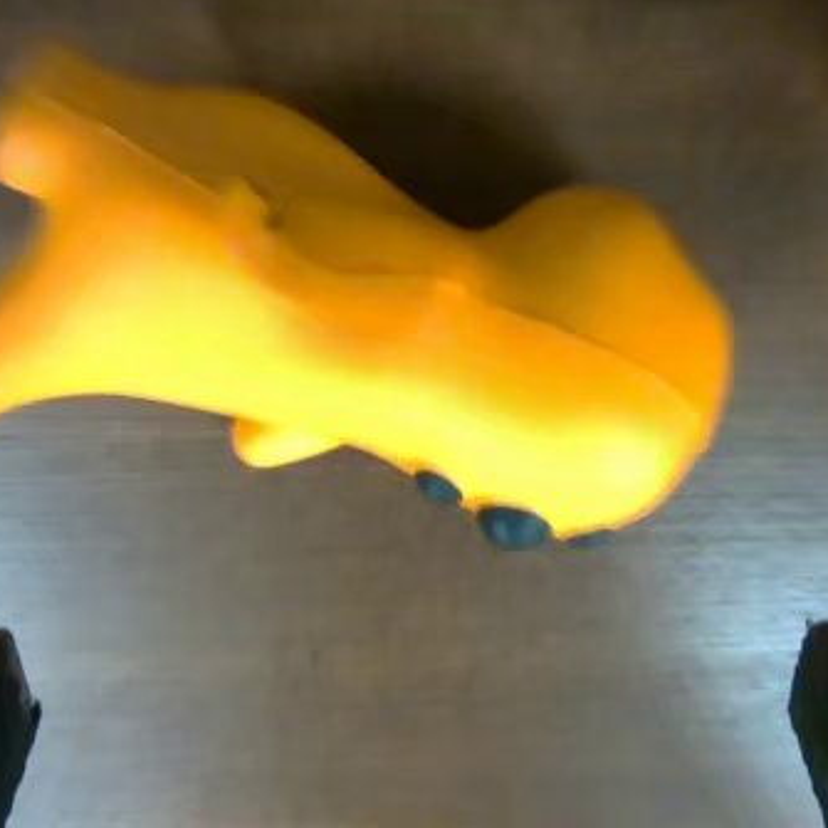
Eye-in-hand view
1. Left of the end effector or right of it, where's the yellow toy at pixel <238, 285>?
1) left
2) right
1
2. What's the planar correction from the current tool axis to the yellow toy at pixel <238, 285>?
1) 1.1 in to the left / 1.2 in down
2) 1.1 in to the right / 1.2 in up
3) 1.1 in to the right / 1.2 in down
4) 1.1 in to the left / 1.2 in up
4
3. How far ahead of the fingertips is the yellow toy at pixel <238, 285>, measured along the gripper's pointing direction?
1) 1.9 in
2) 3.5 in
1
